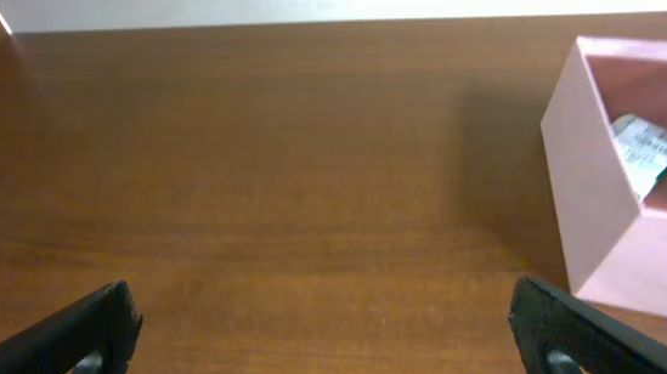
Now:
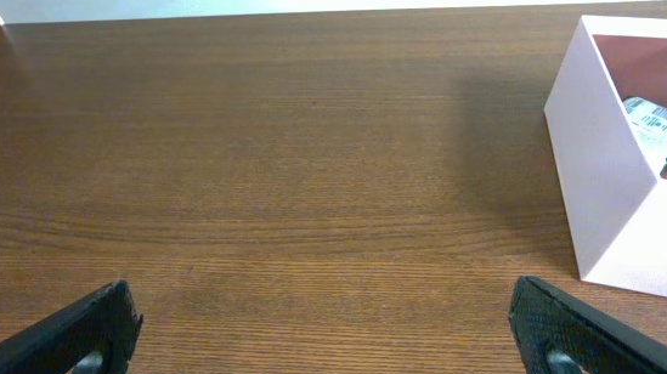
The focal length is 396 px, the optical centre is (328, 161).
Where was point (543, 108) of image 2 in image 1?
[540, 125]
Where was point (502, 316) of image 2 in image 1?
[496, 331]
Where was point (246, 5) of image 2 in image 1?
[249, 16]
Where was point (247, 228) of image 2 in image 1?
[252, 244]
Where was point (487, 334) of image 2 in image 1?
[482, 350]
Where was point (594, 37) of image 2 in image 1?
[587, 59]
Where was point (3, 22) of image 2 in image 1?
[11, 31]
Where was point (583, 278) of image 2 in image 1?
[574, 294]
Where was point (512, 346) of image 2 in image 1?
[505, 361]
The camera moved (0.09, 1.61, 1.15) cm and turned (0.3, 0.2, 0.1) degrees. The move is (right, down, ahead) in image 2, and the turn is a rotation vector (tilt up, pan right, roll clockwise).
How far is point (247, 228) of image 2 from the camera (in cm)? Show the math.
Same point in image 1: (252, 244)
Lens distortion: small
Corrected for the turn = (252, 244) rotated by (-0.3, -0.2, -0.1) degrees = (251, 246)
Disparity in y = 246 − 228 = 18 px
Pixels from centre = 246 − 161 = 85 px
Depth = (focal length × move down − pixels from centre × move ahead) ÷ disparity = (396 × 1.61 − 85 × 1.15) ÷ 18 = (637.56 − 97.75) ÷ 18 = 539.81 ÷ 18 = 30.0 cm
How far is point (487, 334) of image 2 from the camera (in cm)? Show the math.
Same point in image 1: (482, 350)
Lens distortion: small
Corrected for the turn = (482, 350) rotated by (-0.3, -0.2, -0.1) degrees = (481, 352)
Disparity in y = 352 − 334 = 18 px
Pixels from centre = 352 − 161 = 191 px
Depth = (focal length × move down − pixels from centre × move ahead) ÷ disparity = (396 × 1.61 − 191 × 1.15) ÷ 18 = (637.56 − 219.65) ÷ 18 = 417.91 ÷ 18 = 23.2 cm
